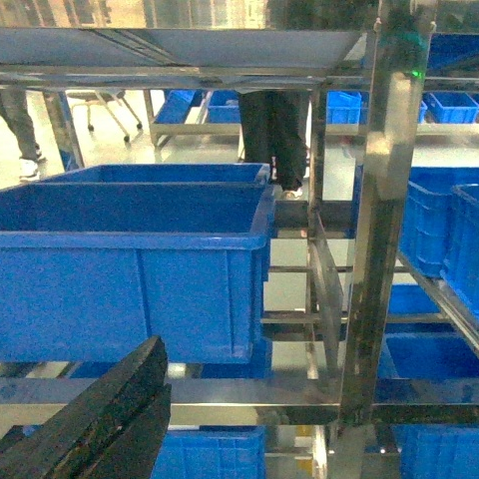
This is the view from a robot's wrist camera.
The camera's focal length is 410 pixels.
[request] Relative to my gripper, is the crate @ (x=121, y=259) on the left or the right?
A: right
B: left
[reply] B
[request] If I'm looking through this camera, how far away is the crate @ (x=121, y=259)?
A: 223 mm
B: 446 mm
C: 55 mm
D: 111 mm
[reply] B
